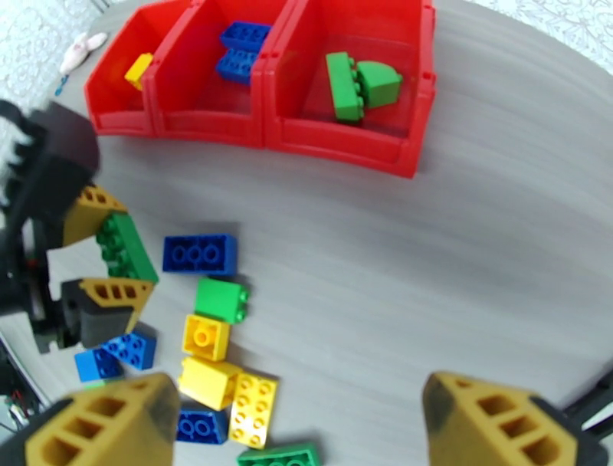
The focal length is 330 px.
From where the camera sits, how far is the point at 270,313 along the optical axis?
0.252 m

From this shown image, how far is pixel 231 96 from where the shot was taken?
30.6 cm

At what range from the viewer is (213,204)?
28.4 cm

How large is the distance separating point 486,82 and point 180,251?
34.0cm

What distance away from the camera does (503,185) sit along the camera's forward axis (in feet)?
0.771

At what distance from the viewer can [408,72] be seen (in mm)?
274

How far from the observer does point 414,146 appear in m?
0.208

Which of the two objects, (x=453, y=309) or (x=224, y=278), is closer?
(x=453, y=309)

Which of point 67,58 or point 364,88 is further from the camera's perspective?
point 67,58

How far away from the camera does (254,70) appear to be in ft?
0.699

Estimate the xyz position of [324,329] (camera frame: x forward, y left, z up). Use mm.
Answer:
(240, -15, -73)

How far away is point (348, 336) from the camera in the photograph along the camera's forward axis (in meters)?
0.235

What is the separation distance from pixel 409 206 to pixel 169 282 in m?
0.221

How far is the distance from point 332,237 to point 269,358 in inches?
4.31

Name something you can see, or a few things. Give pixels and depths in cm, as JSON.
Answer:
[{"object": "tray", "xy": [337, 150], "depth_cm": 23.4}]

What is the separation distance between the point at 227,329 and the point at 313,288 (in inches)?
3.05

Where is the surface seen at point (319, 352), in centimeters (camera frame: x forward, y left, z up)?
(23.7, -1.2, -9.0)

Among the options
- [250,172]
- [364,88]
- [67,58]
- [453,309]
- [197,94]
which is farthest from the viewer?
[67,58]
